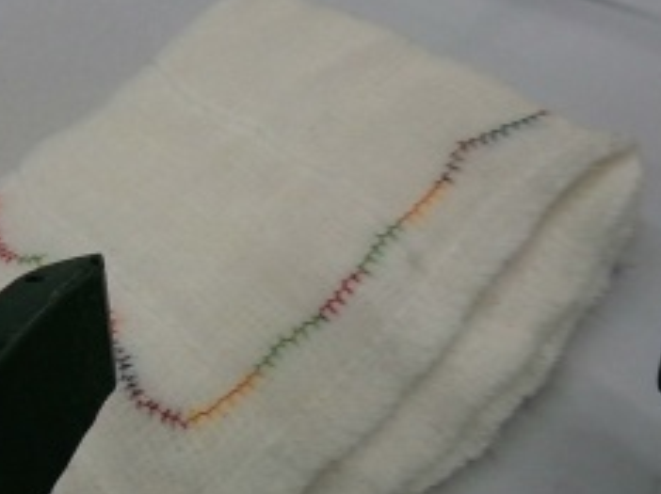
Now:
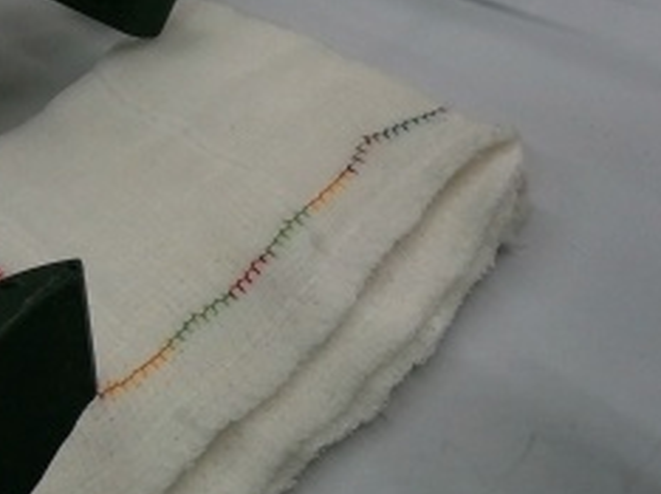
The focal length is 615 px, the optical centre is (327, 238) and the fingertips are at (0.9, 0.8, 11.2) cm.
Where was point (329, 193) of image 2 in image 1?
[425, 205]
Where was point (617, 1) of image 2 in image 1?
out of view
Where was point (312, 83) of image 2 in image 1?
[396, 81]
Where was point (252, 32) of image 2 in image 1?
[326, 23]
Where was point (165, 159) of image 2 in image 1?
[239, 163]
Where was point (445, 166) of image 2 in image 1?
[556, 178]
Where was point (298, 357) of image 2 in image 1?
[399, 388]
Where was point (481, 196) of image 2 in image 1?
[598, 212]
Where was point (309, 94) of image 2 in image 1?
[394, 94]
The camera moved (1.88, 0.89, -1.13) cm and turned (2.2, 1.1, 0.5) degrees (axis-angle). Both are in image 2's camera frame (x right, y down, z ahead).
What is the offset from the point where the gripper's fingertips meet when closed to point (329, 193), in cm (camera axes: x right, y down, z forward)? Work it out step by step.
Match in image 1: (425, 205)
Lens distortion: small
Without the rotation = (425, 205) rotated by (-2.2, -1.1, -0.5) degrees = (413, 228)
Disparity in x = 413 - 329 = 84 px
Pixels from centre = 413 - 327 = 86 px
Depth = (focal length × move right - pixels from centre × move ahead) / disparity = (615 × 1.88 - 86 × (-1.13)) / 84 = (1156.2 - (-97.18)) / 84 = 1253.38 / 84 = 14.9 cm
Right of the camera = (x - centre x) × depth / focal length = (329 - 327) × 14.9 / 615 = 0.0 cm
Down from the camera = (y - centre y) × depth / focal length = (193 - 238) × 14.9 / 615 = -1.1 cm
Offset = (right, down, depth) - fingertips = (0.0, -1.1, 14.9) - (0.9, 0.8, 11.2) = (-0.9, -1.9, 3.7) cm
Between the fingers? no
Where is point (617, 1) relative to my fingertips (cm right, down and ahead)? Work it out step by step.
Match in image 1: out of view, so can't triangulate
Estimated depth ≈ 19.4 cm
Right of the camera = (x - centre x) × depth / focal length = (617 - 327) × 19.4 / 615 = 9.1 cm
Down from the camera = (y - centre y) × depth / focal length = (1 - 238) × 19.4 / 615 = -7.5 cm
Offset = (right, down, depth) - fingertips = (9.1, -7.5, 19.4) - (0.9, 0.8, 11.2) = (8.2, -8.3, 8.2) cm
Between the fingers? no
